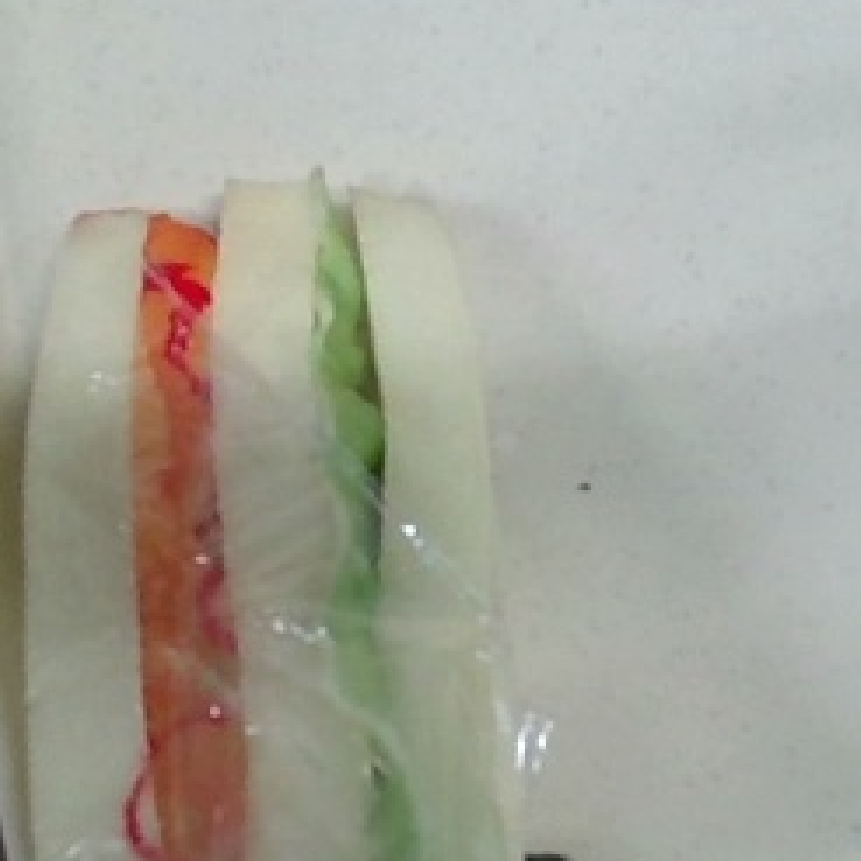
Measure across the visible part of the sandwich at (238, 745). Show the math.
Actual size: about 4.4 cm
Edge pixels: (29, 758), (508, 730)
Apparent size = sqrt((508 - 29)^2 + (758 - 730)^2) = 480 px
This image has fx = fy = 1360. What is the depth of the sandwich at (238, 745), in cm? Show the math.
Depth = focal length * actual size / apparent size = 1360 * 4.4 / 480 = 12.5 cm
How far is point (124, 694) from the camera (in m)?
0.125
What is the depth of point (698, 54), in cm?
17.8
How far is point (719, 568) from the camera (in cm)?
18.9
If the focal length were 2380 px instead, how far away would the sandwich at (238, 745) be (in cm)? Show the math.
Depth = focal length * actual size / apparent size = 2380 * 4.4 / 480 = 21.8 cm
